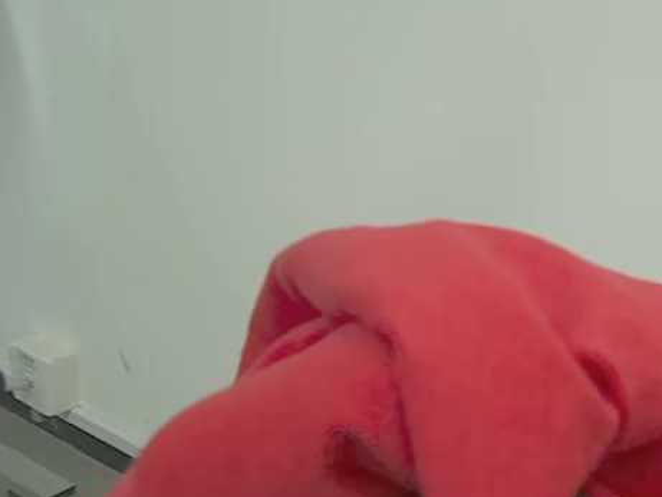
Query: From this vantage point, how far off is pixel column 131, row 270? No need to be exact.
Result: 99cm.
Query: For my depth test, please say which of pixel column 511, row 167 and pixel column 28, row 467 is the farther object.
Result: Pixel column 28, row 467.
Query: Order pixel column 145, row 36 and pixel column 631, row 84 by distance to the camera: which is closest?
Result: Pixel column 631, row 84.
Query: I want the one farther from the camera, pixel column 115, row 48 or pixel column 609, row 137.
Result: Pixel column 115, row 48.
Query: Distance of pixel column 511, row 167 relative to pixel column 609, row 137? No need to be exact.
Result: 9cm.
